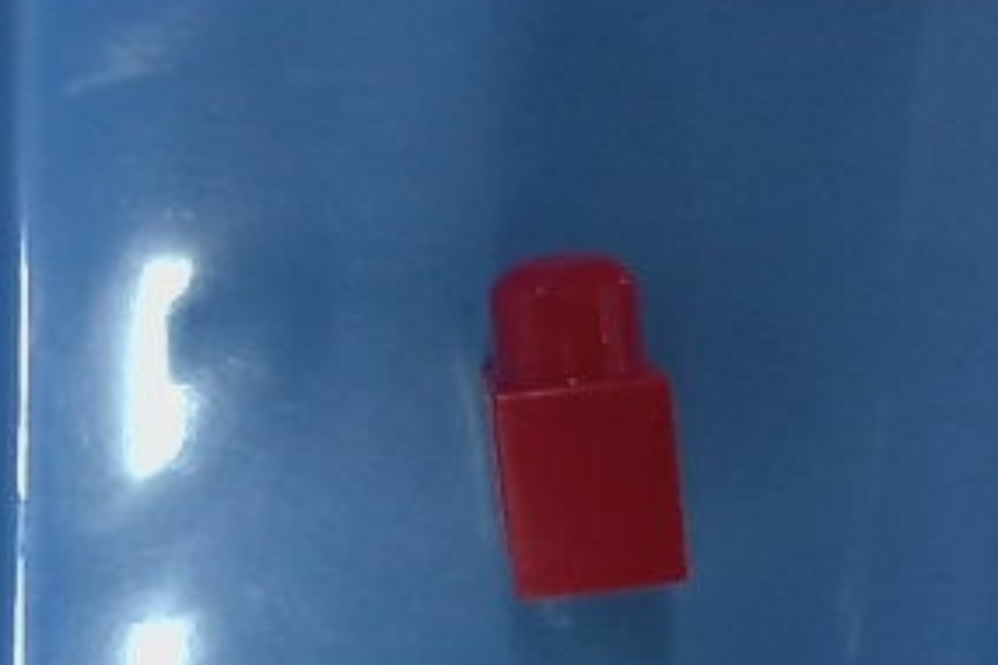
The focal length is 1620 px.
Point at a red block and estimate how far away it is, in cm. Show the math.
Location: (579, 400)
Edges: (564, 255), (602, 589)
Span in pixels = sqrt((602 - 564)^2 + (589 - 255)^2) = 336 px
True span: about 5.9 cm
Distance = focal length * true span / span in pixels = 1620 * 5.9 / 336 = 28.4 cm
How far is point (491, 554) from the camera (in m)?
0.305
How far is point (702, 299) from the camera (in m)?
0.294
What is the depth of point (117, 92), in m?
0.286
